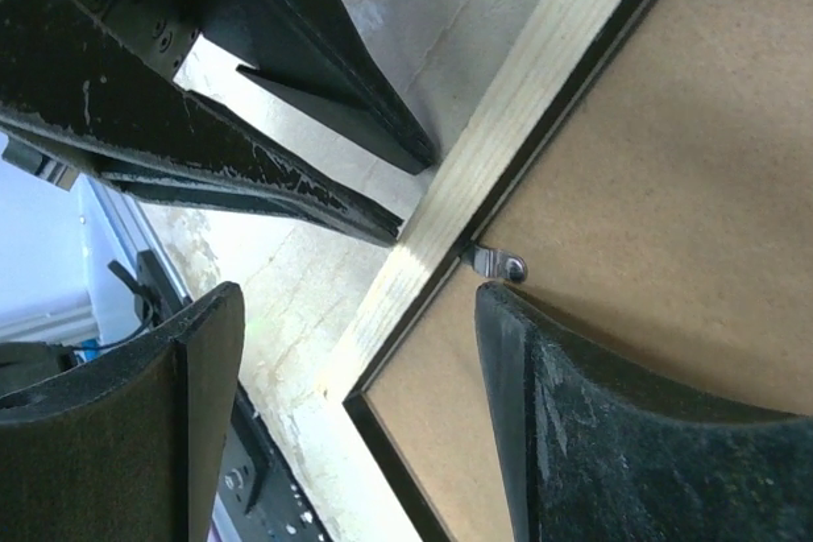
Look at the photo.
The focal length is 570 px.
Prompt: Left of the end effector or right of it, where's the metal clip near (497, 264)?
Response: Right.

